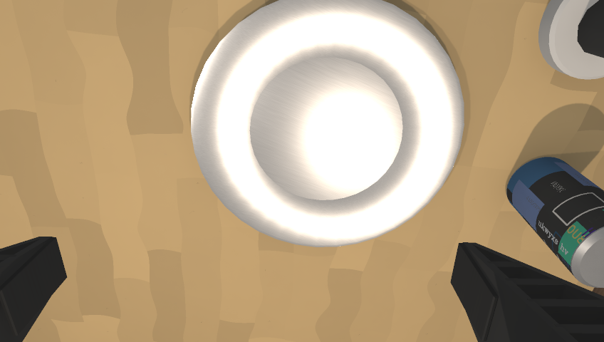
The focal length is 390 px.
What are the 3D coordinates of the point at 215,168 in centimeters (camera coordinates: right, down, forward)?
(-8.7, -0.3, 39.4)

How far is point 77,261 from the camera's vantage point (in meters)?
0.468

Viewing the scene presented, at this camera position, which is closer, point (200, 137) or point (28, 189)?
point (200, 137)

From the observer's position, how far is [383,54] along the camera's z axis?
34.4 centimetres

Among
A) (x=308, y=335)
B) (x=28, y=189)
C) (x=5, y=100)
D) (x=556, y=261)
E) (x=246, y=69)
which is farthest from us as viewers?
(x=308, y=335)

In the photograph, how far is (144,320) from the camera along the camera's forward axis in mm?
512

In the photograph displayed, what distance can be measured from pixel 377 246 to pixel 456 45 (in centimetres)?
23.1

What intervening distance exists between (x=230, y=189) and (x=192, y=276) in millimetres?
144

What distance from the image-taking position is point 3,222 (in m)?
0.443

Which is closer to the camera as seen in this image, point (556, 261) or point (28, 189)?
point (28, 189)

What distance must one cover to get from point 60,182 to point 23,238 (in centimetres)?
9.7

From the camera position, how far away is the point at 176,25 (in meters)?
0.344

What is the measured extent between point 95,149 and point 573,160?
0.490 metres

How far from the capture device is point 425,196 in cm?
40.5

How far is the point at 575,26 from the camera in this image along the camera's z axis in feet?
1.056

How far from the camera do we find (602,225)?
29.6 cm

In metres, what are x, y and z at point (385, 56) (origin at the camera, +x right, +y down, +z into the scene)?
(0.074, -0.101, 0.345)
